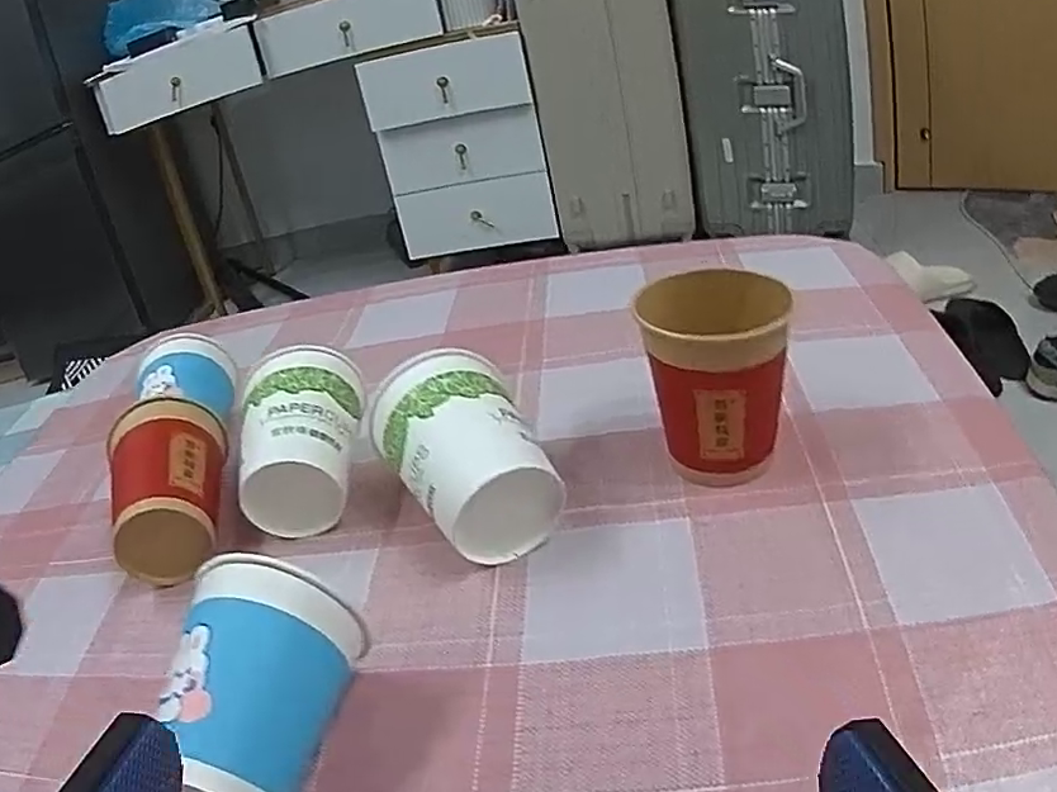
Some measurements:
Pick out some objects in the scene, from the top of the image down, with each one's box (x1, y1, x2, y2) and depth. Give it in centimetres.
- white drawer cabinet: [91, 23, 264, 134]; 142.1 cm
- white drawer cabinet: [357, 32, 532, 133]; 145.3 cm
- white drawer cabinet: [378, 106, 546, 196]; 154.9 cm
- white drawer cabinet: [395, 171, 560, 260]; 167.0 cm
- red brown paper cup: [632, 267, 793, 485]; 30.4 cm
- blue paper cup: [133, 333, 238, 431]; 45.5 cm
- green white paper cup: [238, 346, 365, 540]; 38.3 cm
- green white paper cup: [371, 350, 564, 565]; 33.6 cm
- red brown paper cup: [108, 398, 226, 585]; 37.6 cm

